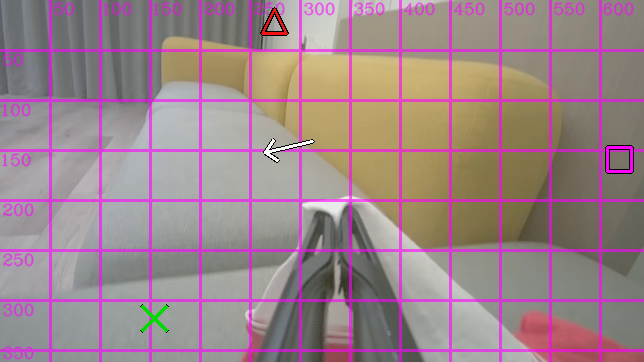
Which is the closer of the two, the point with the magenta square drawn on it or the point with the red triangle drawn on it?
the point with the magenta square drawn on it
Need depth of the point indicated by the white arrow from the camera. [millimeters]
855 mm
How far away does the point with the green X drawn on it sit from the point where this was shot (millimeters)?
276 mm
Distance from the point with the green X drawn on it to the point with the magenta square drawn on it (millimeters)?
836 mm
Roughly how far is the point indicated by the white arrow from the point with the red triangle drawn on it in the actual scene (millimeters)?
2628 mm
